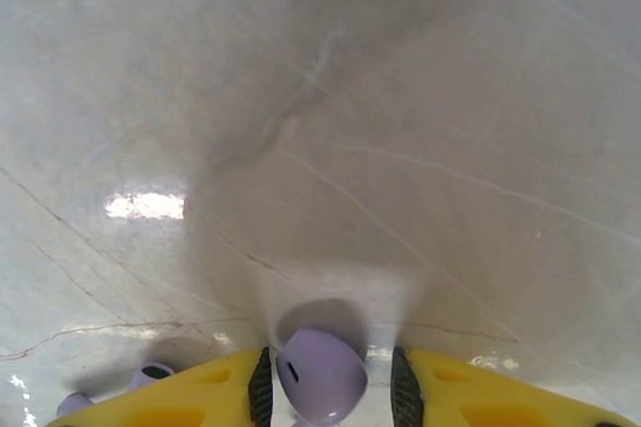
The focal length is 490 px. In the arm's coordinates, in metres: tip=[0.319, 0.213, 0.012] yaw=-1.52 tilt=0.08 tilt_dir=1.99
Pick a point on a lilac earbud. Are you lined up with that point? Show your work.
Lilac earbud: pixel (320, 378)
Going straight down, the gripper lands at: (330, 374)
Gap right in the image ≈ -0.002 m
Gap up in the image ≈ 0.007 m
Image right, in the arm's axes = (cos(yaw), sin(yaw)) = (cos(-1.52), sin(-1.52)) = (0.051, -0.999)
Image up, in the arm's axes = (-sin(yaw), cos(yaw)) = (0.999, 0.051)
Move = gap right * image right + gap up * image up = -0.002 * (0.051, -0.999) + 0.007 * (0.999, 0.051) = (0.007, 0.002) m
Target = tip + move = (0.319, 0.213) + (0.007, 0.002) = (0.326, 0.215) m
Distance to move = sqrt(0.007^2 + 0.002^2) = 0.007 m
Lined up (within 0.02 m)? 0.007 < 0.02, so yes
